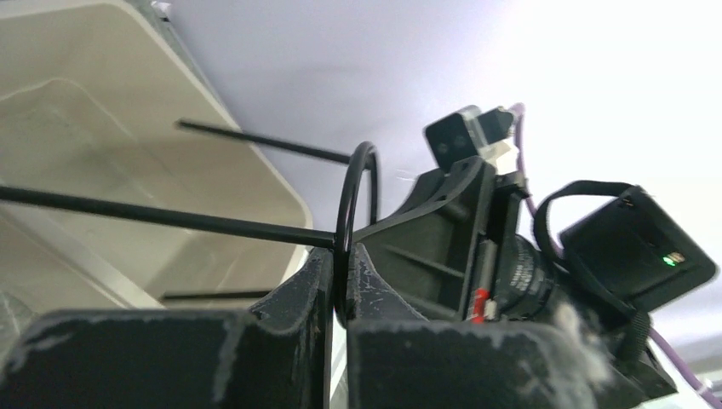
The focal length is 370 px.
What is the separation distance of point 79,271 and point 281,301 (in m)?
0.193

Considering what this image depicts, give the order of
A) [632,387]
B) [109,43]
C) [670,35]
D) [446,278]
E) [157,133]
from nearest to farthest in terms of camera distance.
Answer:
[446,278]
[632,387]
[109,43]
[157,133]
[670,35]

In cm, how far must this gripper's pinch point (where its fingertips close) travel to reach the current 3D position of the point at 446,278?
7.0

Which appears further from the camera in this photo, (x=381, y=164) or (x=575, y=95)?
(x=381, y=164)

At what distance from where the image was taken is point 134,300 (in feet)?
0.734

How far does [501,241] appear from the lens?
0.203 m

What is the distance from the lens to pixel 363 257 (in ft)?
0.405

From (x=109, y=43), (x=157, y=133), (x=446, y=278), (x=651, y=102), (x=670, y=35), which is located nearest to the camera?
(x=446, y=278)

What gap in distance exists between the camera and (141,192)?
0.419m

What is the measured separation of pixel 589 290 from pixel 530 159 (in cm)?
34.9

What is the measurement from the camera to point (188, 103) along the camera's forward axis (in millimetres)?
383

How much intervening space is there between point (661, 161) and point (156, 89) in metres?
0.640

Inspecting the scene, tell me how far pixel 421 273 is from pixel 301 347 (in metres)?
0.146

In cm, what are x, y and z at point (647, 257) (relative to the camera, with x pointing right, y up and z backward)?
(17.4, -3.1, -22.0)

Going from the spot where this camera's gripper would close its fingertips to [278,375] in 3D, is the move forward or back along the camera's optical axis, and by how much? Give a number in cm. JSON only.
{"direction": "back", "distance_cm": 10.0}

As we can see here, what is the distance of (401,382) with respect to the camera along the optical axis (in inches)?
1.21

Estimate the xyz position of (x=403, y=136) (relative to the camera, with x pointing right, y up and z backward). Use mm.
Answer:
(71, 112, -590)

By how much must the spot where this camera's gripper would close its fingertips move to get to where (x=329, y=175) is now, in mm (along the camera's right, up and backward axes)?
(-47, 74, -504)

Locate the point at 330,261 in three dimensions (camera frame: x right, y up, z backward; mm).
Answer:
(-9, -18, -120)

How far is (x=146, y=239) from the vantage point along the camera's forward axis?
40.0cm

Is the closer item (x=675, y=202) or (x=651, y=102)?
(x=651, y=102)

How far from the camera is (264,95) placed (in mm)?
629

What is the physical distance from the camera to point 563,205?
21.99 inches

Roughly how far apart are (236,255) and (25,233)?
267mm

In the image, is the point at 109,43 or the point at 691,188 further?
the point at 691,188

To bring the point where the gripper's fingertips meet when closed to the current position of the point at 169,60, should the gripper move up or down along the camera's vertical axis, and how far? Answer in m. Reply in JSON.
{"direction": "up", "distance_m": 0.162}

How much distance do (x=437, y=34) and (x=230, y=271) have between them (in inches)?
16.77
